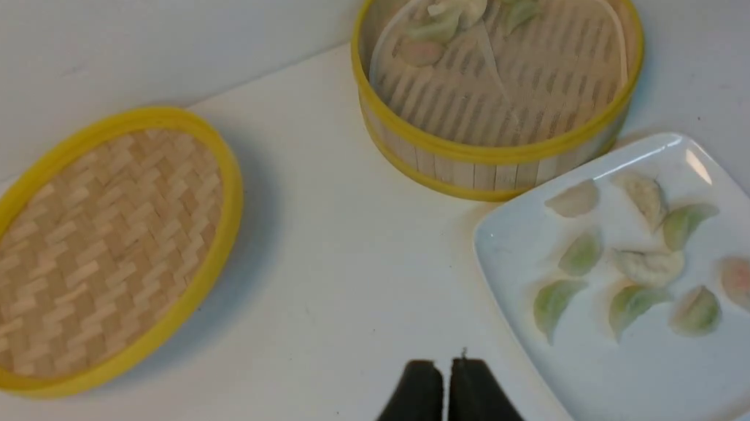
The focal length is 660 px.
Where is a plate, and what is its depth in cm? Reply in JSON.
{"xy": [690, 389], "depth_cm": 48.6}
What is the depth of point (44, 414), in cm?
50.8
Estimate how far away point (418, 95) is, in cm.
59.6
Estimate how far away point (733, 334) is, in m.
0.50
